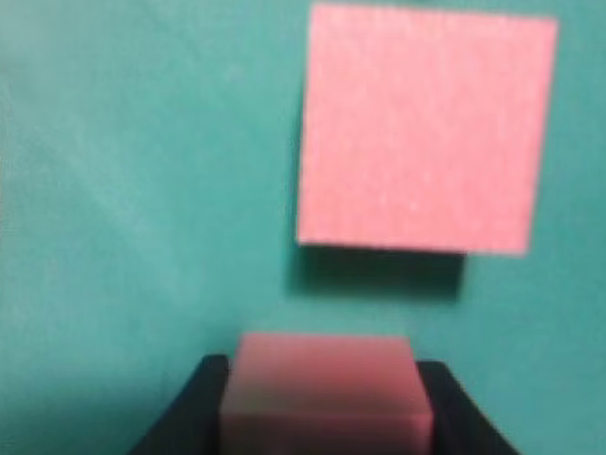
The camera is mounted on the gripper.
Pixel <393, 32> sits 78 mm from the camera.
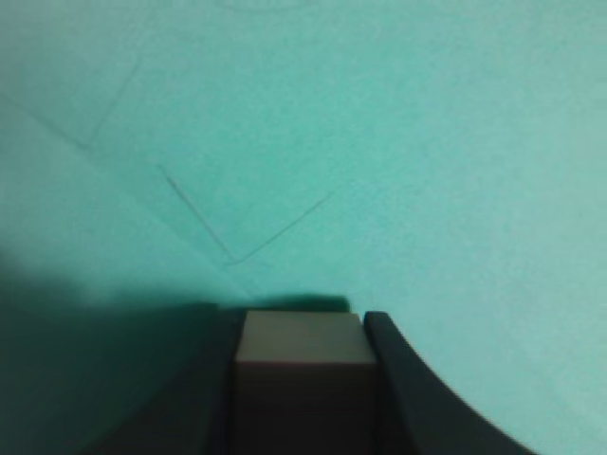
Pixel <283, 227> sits 125 mm from the camera.
